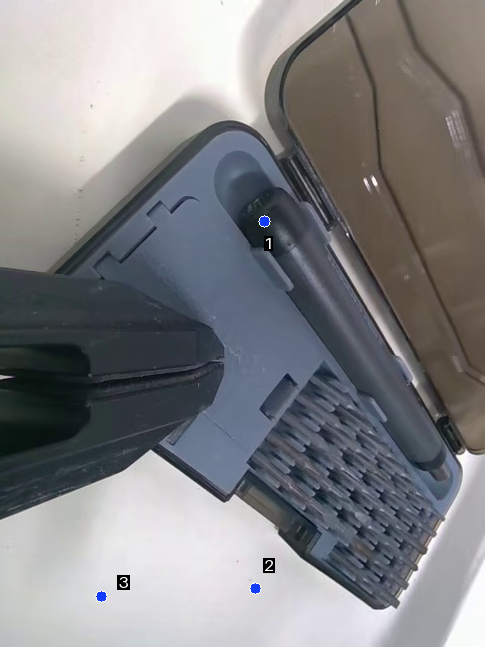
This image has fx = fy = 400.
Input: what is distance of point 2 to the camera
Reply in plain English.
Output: Approximately 151 millimetres.
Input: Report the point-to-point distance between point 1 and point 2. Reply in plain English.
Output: That's roughly 136 millimetres.
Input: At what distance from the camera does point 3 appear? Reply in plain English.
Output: The camera is 116 millimetres from point 3.
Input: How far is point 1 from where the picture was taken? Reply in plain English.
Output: Its depth is about 108 millimetres.
